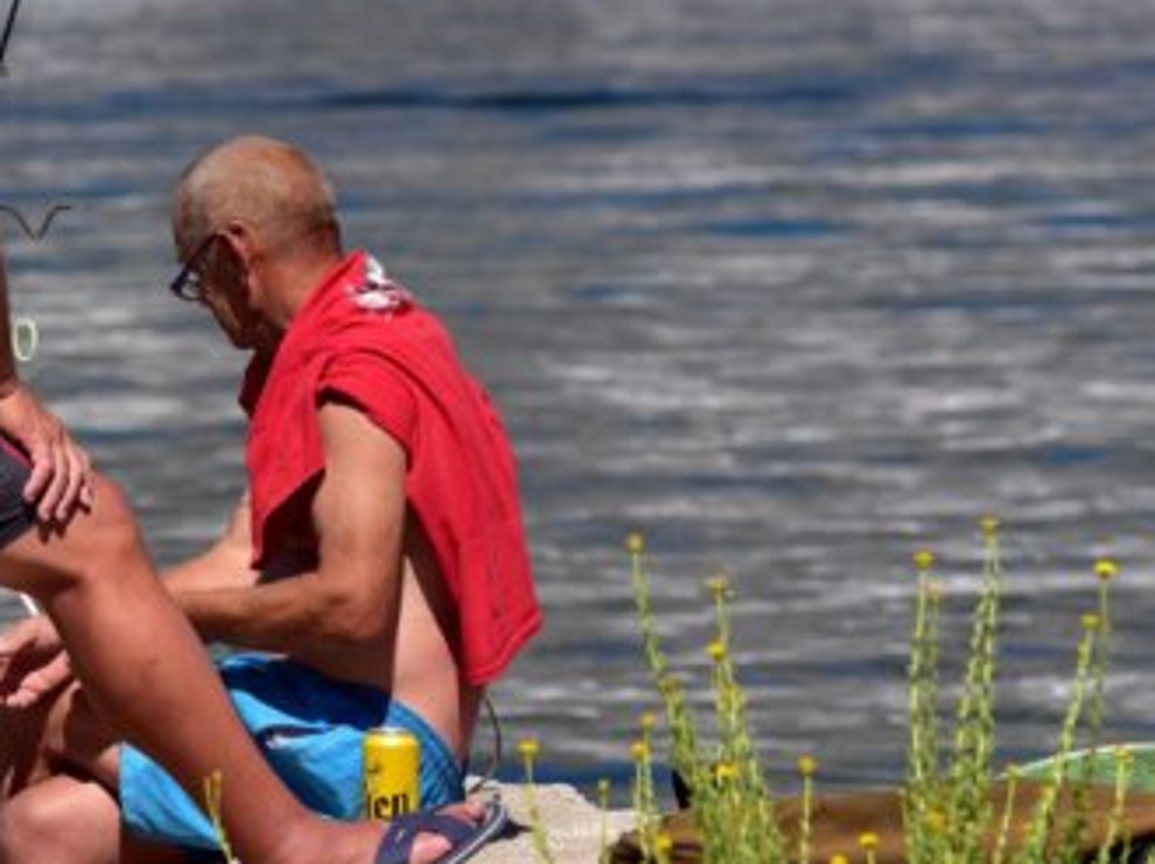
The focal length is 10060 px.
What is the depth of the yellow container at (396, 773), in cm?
1254.7
